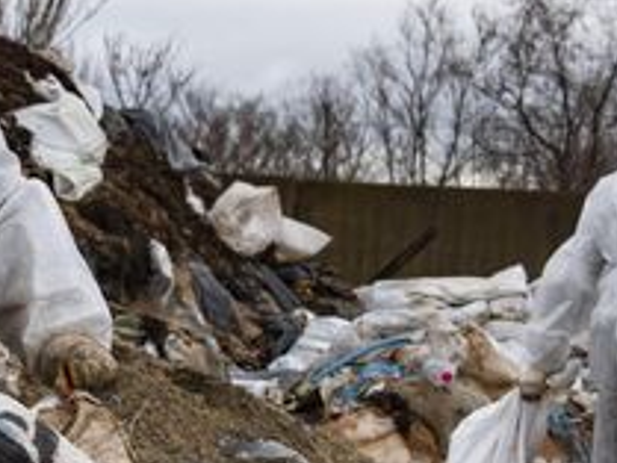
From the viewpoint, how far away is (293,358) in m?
9.87

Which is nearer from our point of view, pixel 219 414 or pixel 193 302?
pixel 219 414

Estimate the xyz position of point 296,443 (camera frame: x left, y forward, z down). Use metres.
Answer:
(0.04, 6.86, 0.72)

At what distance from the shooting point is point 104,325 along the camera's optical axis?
12.3 ft

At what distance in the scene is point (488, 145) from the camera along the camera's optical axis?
29.4 metres

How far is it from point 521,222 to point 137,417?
1068cm

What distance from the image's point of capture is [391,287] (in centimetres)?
1207

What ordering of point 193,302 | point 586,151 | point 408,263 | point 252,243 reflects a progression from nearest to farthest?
1. point 193,302
2. point 252,243
3. point 408,263
4. point 586,151

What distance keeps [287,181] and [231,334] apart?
22.4 feet

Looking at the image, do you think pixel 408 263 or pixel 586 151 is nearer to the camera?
pixel 408 263

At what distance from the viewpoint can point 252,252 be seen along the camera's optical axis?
12.0 metres

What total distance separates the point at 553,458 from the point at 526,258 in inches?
322

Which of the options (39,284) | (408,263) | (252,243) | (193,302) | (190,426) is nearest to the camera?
(39,284)

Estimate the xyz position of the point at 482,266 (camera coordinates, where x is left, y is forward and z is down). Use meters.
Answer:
(-1.42, 16.66, 0.29)

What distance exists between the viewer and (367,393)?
8611mm

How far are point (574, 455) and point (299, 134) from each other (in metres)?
21.5

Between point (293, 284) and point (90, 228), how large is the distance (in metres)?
2.95

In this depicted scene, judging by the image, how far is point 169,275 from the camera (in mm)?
9620

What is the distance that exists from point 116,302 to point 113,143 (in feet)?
9.90

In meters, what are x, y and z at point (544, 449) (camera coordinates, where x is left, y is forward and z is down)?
(-0.98, 8.49, 0.91)

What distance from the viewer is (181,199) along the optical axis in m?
11.9

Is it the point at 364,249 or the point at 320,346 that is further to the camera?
the point at 364,249

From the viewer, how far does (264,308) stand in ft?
36.8
